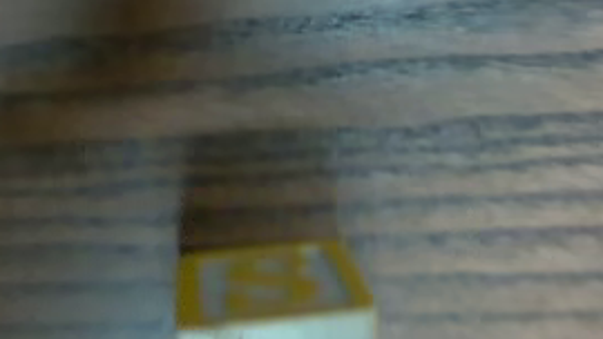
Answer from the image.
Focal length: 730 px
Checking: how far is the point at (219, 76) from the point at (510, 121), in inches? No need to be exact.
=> 2 inches
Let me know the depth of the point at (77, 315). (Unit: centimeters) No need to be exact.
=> 13 centimeters
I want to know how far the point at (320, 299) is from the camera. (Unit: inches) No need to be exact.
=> 4 inches
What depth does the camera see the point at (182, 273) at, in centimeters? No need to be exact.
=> 11 centimeters
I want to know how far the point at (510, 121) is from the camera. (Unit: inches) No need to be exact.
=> 5 inches
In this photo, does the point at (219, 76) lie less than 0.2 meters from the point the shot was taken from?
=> yes
